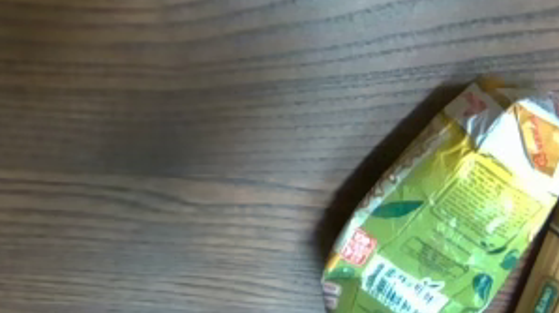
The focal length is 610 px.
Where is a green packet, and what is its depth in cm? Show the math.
Position in the image: (449, 218)
Edges: (381, 178), (507, 273)
Size in the image = sqrt((507 - 381)^2 + (273 - 178)^2) = 158 px
True size: about 6.4 cm
Depth = focal length * true size / size in the image = 610 * 6.4 / 158 = 24.7 cm
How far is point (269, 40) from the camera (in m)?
0.265
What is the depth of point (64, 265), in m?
0.301
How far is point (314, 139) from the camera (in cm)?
28.0
